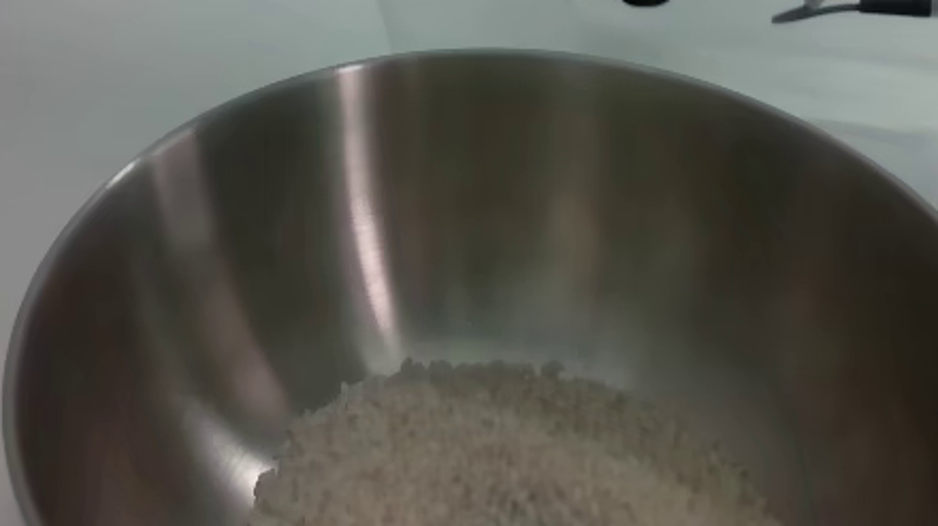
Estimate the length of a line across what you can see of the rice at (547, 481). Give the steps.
True size ≈ 13.1 cm
Endpoints: (261, 481), (747, 481)
Size in pixels = 747 − 261 = 486 px
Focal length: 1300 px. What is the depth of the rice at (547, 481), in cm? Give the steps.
Depth = focal length × true size ÷ size in pixels = 1300 × 13.1 ÷ 486 = 35.0 cm
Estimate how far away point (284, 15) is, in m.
0.569
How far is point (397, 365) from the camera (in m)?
0.389
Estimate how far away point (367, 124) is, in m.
0.388
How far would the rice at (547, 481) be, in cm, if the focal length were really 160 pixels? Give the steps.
Depth = focal length × true size ÷ size in pixels = 160 × 13.1 ÷ 486 = 4.3 cm
